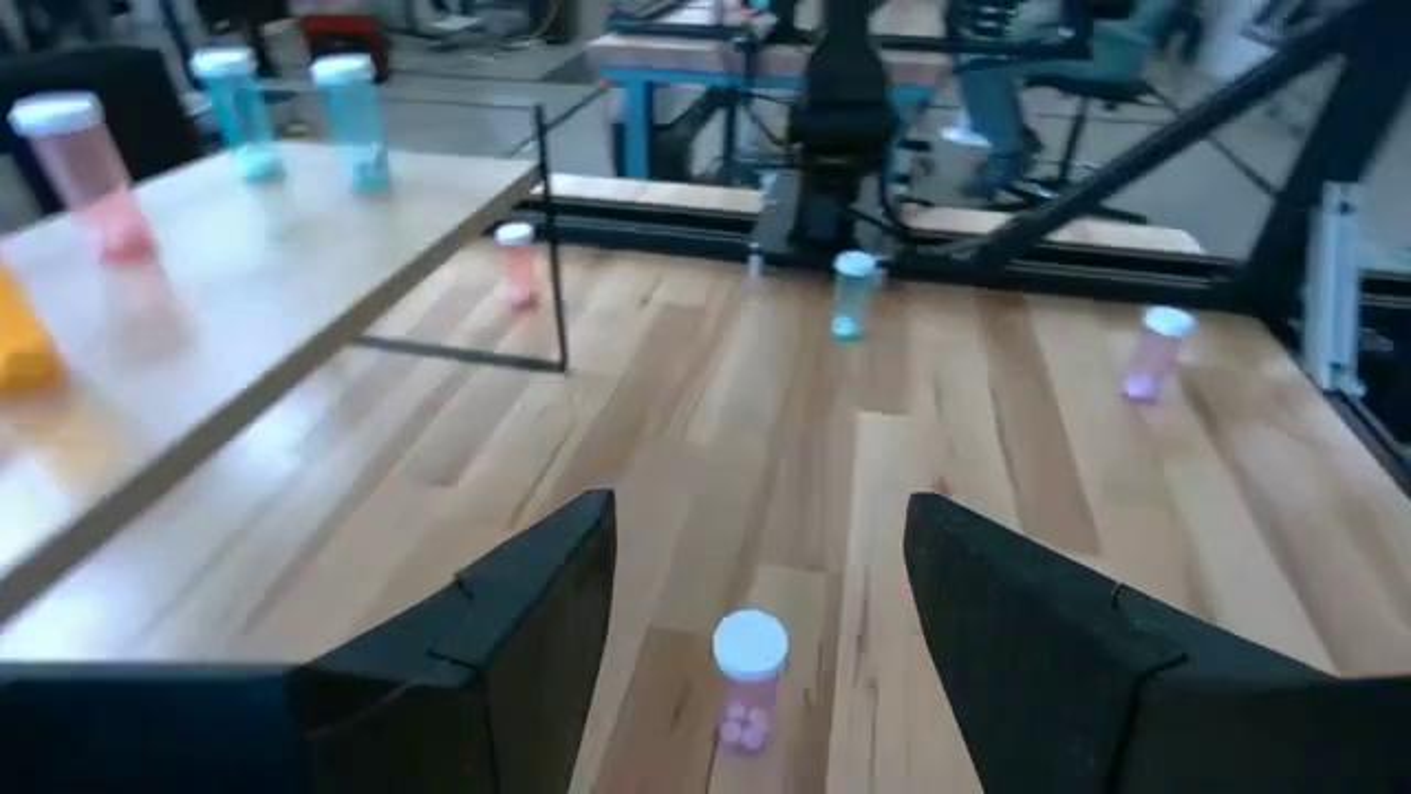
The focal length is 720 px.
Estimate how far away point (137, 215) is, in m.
0.312
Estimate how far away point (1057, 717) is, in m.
0.070
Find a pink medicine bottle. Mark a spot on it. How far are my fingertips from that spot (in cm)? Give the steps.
Where the fingertips would meet: pixel (776, 528), depth: about 11.0 cm
Pink medicine bottle: pixel (1169, 323), depth: about 44.7 cm
Forward = object depth - fingertip depth = 44.7 - 11.0 = 33.7 cm
Right of the fingertips: about 28.0 cm
Down from the fingertips: about -7.0 cm
Total distance = sqrt(forward^2 + right^2 + down^2) = sqrt(33.7^2 + 28.0^2 + (-7.0)^2) = 44.4 cm
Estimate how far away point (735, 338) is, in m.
0.540
